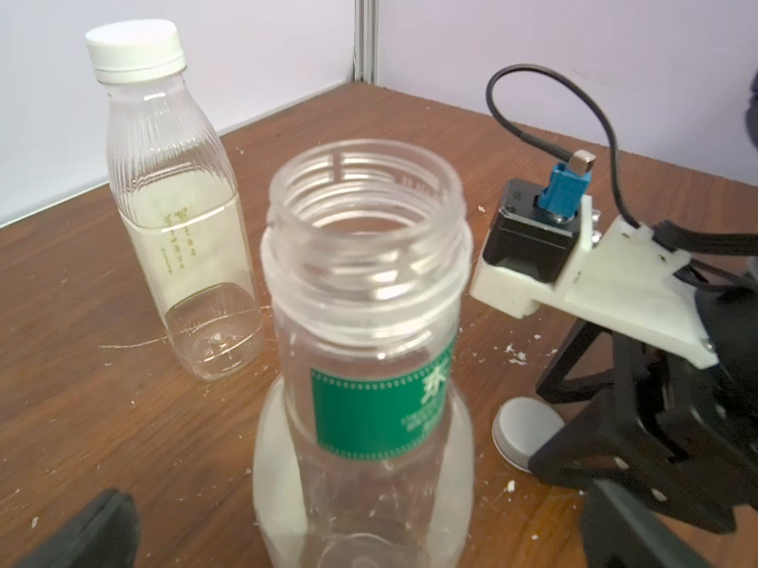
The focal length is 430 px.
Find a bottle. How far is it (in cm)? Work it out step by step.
Pixel: (171, 173)
Endpoints: (121, 216), (233, 175)
Size in pixels = sqrt((233 - 121)^2 + (216 - 175)^2) = 119 px
Actual size ≈ 6.1 cm
Depth = focal length * actual size / size in pixels = 430 * 6.1 / 119 = 22.0 cm
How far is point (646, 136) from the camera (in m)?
0.548
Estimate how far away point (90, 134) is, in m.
0.510
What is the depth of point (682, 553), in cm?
6.3
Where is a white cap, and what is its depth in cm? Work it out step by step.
Pixel: (136, 49)
Endpoints: (91, 59), (180, 42)
Size in pixels = sqrt((180 - 91)^2 + (59 - 42)^2) = 91 px
Actual size ≈ 3.9 cm
Depth = focal length * actual size / size in pixels = 430 * 3.9 / 91 = 18.4 cm
